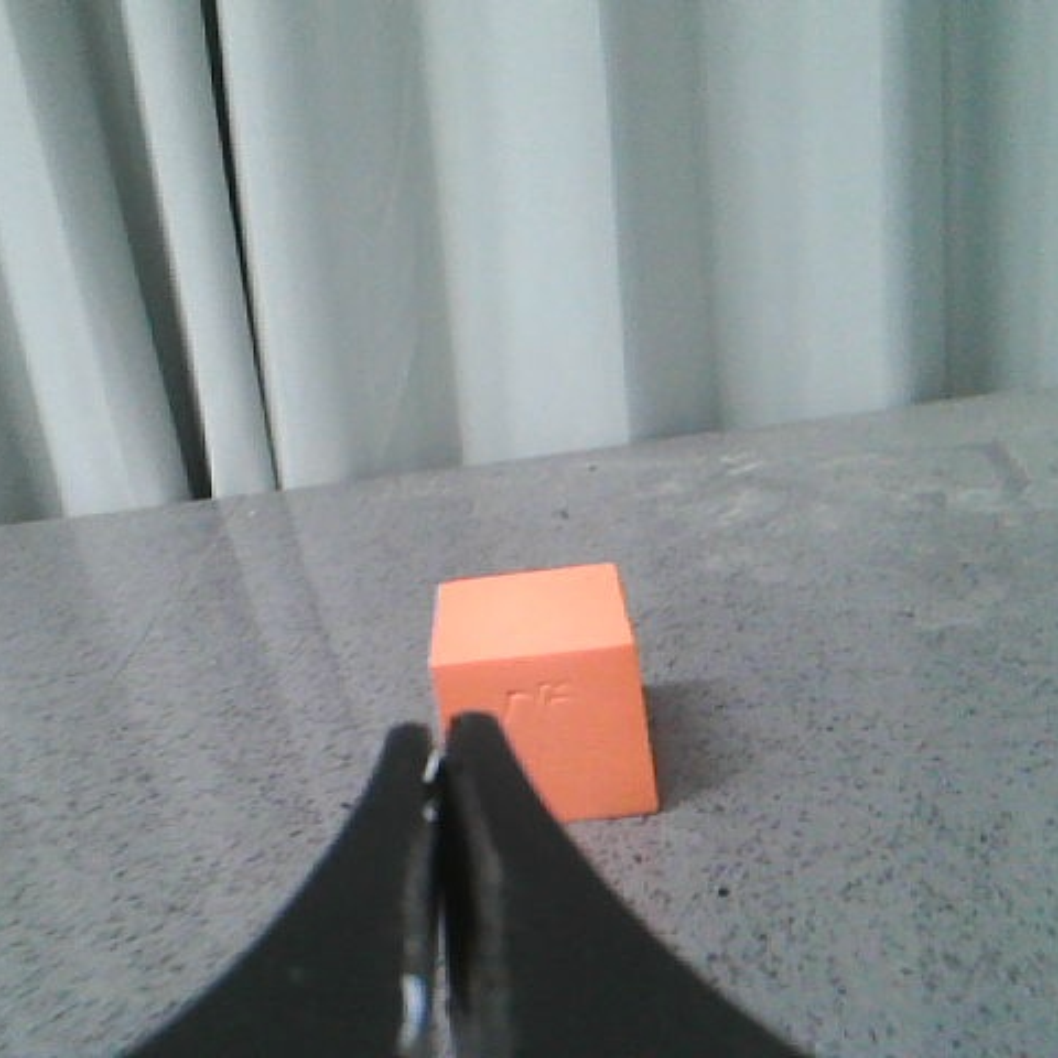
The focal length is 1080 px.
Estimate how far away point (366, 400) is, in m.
0.698
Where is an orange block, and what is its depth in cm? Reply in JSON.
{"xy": [530, 649], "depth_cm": 31.9}
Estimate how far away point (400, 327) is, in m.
0.687
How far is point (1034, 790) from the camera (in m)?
0.315
